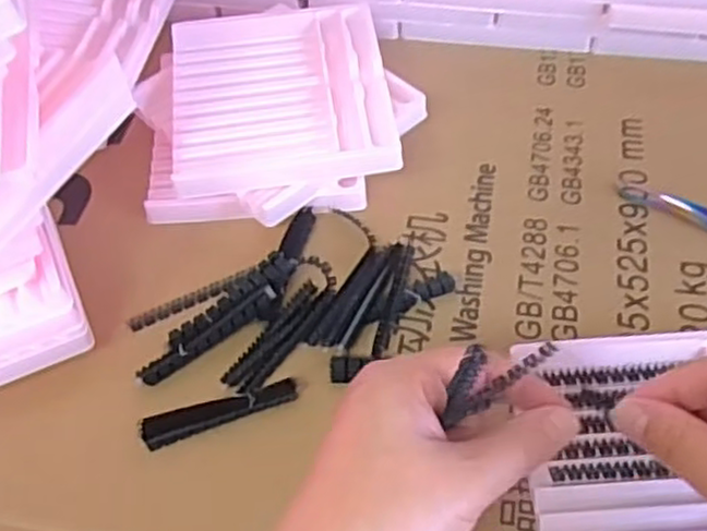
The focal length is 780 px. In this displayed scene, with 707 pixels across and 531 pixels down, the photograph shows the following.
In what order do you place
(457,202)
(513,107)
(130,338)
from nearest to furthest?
(130,338) < (457,202) < (513,107)

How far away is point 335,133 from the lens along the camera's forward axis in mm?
462

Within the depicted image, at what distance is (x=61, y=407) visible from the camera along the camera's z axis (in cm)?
39.8

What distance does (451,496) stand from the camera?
0.278 m

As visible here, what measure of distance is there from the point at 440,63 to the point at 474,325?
0.225 metres

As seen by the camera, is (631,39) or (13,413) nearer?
(13,413)

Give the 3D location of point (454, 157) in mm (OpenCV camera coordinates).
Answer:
(64, -69, 500)

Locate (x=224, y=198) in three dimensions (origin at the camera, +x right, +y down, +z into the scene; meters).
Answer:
(-0.076, -0.039, 0.459)

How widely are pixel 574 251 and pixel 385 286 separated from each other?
113 millimetres

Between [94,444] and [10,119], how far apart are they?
0.162 metres

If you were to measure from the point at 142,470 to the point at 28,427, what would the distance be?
67 millimetres

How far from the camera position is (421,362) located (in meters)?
0.313

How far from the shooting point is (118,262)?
1.488 feet

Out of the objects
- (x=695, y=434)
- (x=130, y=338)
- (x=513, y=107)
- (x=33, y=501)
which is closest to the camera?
(x=695, y=434)

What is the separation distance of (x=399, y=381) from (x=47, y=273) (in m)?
0.187

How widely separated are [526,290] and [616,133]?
14.1cm

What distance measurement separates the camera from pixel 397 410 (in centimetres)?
29.2

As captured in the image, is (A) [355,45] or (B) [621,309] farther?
(A) [355,45]

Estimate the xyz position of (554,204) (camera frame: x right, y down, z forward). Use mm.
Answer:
(120, -37, 472)

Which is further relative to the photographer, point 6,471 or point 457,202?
point 457,202

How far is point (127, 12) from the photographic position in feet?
1.689

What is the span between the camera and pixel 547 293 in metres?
0.432

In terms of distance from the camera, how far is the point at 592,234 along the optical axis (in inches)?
17.93
